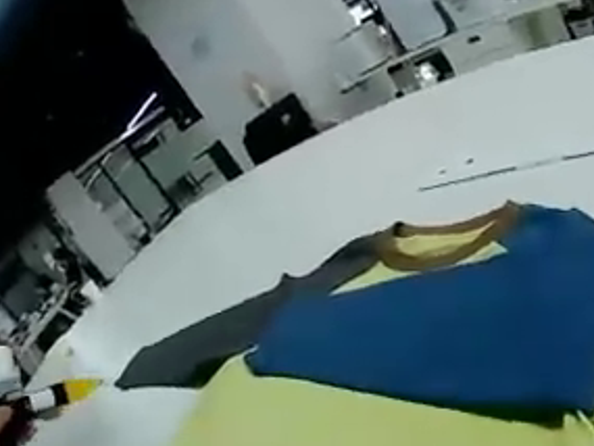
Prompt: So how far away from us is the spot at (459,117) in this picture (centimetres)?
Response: 67.3 centimetres

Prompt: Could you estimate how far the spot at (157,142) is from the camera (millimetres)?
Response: 5952 millimetres

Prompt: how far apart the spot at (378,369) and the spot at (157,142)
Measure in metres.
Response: 6.169 metres

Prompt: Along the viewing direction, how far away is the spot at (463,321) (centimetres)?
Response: 25.2 centimetres

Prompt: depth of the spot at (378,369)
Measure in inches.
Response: 10.5 inches

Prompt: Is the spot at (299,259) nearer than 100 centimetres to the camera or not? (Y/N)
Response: Y

